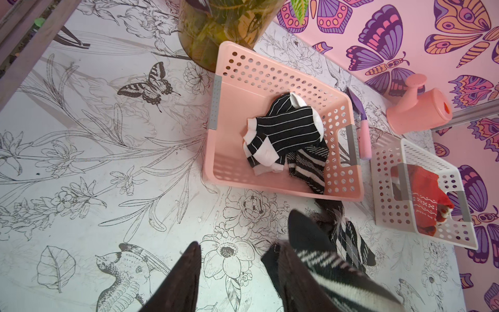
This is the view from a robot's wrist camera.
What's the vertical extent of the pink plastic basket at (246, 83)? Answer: Its top is 8.3 centimetres up.
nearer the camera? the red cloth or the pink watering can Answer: The nearer one is the red cloth.
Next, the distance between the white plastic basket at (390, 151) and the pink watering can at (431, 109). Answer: 19.5 centimetres or so.
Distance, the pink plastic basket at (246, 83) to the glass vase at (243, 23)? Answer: It's about 10.9 centimetres.
